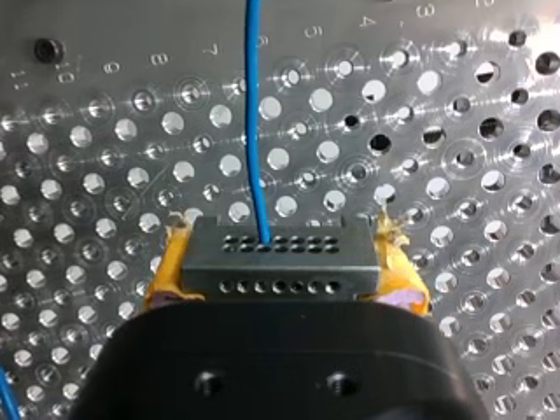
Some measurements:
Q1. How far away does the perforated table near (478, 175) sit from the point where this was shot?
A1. Approximately 7.9 in.

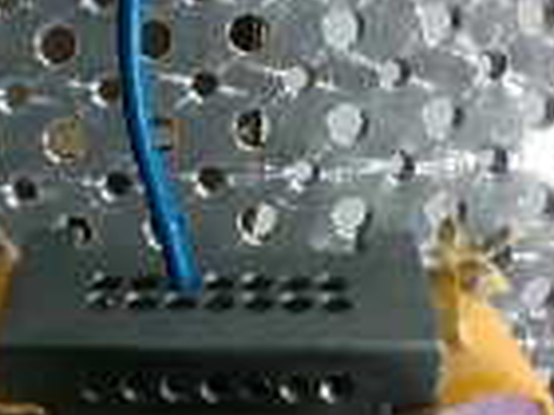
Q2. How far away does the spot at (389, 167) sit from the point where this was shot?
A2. Approximately 10.1 in.

